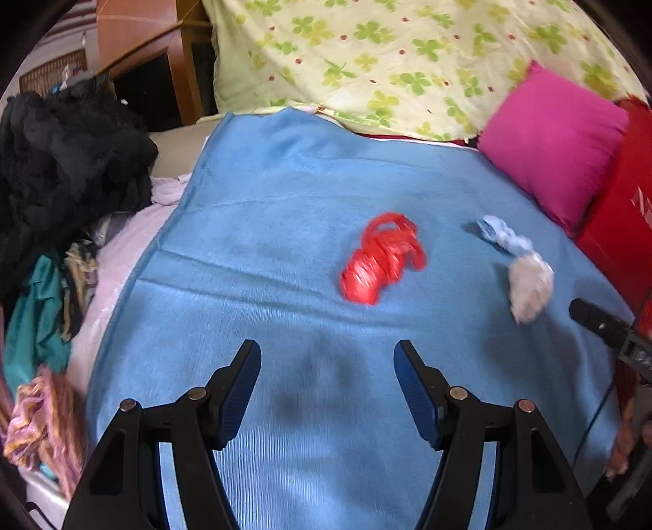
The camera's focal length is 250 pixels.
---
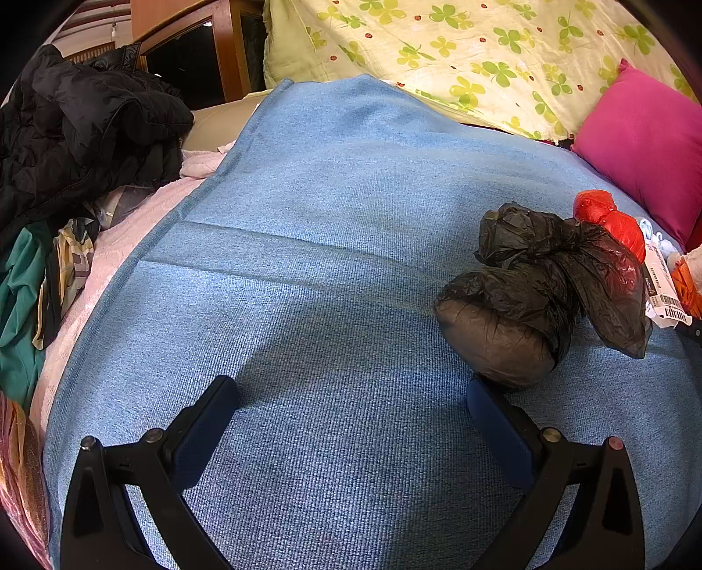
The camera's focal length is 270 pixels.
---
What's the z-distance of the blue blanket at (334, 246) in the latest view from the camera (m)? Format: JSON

{"result_m": 0.164}

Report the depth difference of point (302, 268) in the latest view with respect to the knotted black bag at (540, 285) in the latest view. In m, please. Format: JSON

{"result_m": 0.066}

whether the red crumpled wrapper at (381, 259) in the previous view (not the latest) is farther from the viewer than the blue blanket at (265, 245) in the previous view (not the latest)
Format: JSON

{"result": false}

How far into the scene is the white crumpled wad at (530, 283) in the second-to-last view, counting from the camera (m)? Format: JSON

{"result_m": 0.201}

